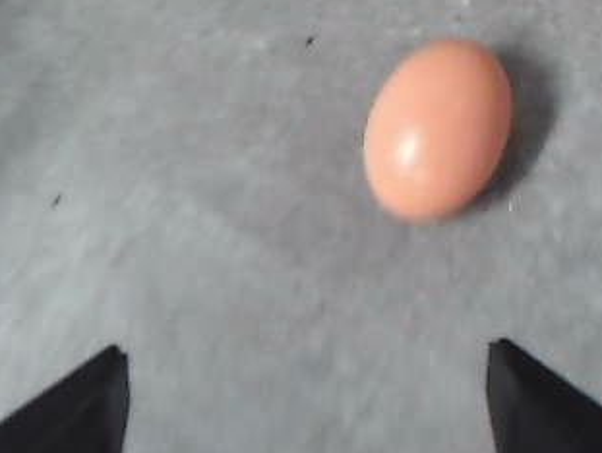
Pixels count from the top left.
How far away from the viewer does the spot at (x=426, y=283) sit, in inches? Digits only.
11.2
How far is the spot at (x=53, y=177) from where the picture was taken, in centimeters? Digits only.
36.3
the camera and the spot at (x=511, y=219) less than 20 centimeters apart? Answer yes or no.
No
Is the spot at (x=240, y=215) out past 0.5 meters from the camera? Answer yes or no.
No
